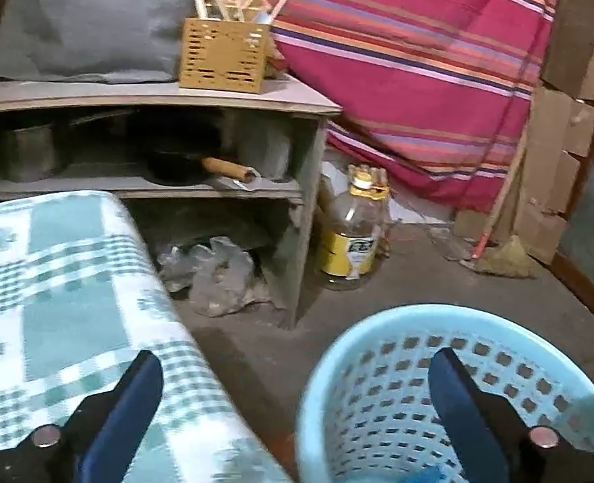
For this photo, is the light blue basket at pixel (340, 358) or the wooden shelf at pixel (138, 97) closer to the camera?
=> I'd say the light blue basket.
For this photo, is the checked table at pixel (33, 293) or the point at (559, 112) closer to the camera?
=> I'd say the checked table at pixel (33, 293).
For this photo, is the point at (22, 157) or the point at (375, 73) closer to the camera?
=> I'd say the point at (22, 157).
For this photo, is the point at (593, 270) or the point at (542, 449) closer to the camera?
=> I'd say the point at (542, 449).
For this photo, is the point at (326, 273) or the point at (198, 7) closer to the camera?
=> I'd say the point at (198, 7).
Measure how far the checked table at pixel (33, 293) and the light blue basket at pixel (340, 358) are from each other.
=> About 241 millimetres apart.
